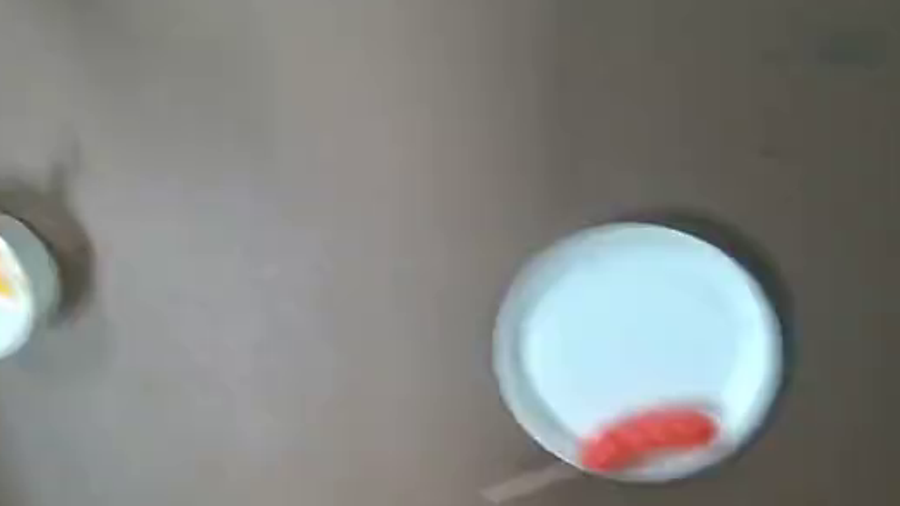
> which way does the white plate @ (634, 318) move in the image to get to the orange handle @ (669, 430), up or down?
down
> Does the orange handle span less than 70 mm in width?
yes
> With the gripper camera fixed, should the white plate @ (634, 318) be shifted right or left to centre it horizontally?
left
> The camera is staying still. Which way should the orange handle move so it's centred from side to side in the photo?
left
